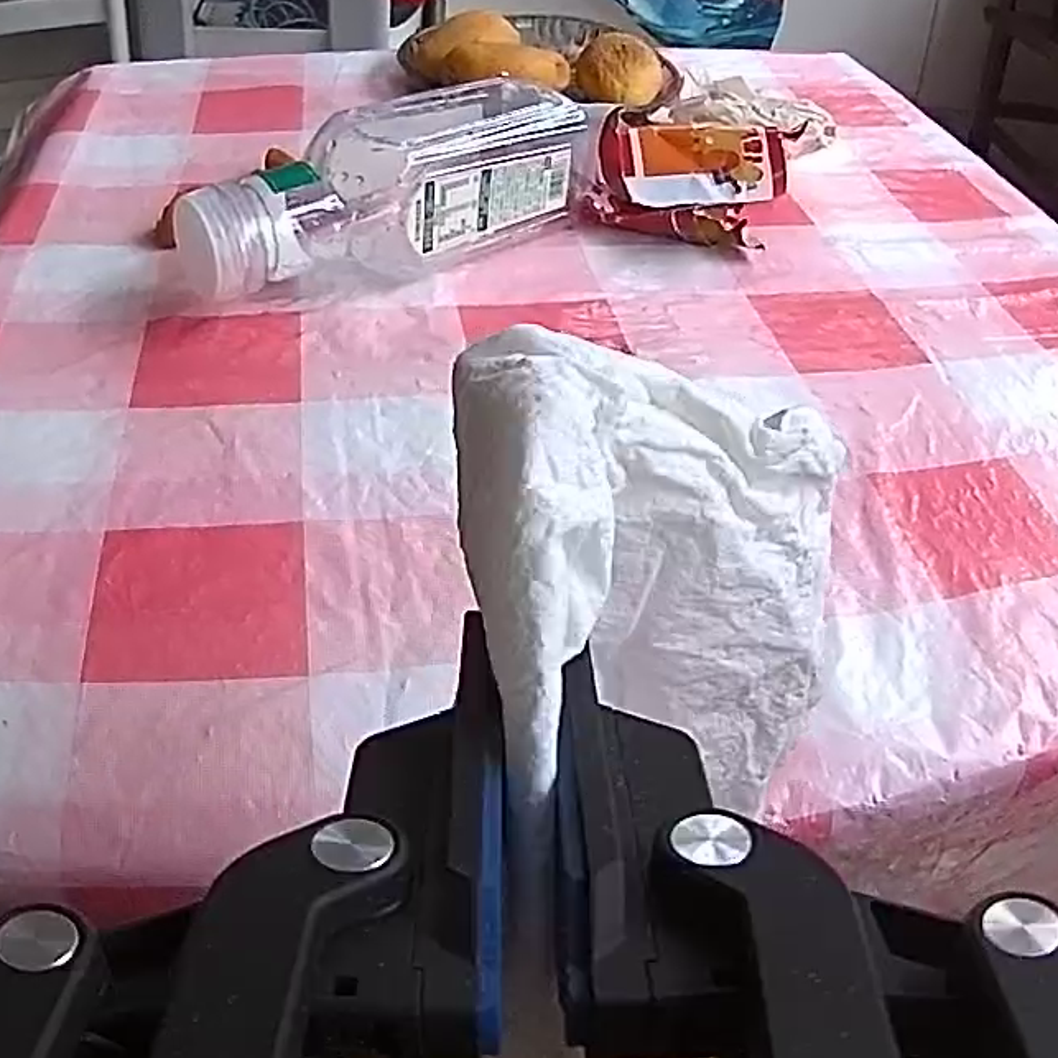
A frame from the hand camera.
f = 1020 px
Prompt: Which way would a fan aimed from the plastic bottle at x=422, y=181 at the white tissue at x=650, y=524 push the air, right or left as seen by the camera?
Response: Right.

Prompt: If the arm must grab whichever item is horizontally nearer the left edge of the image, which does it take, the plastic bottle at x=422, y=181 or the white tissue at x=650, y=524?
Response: The plastic bottle.

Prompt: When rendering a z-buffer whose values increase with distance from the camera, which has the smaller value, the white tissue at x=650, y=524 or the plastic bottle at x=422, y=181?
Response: The white tissue.

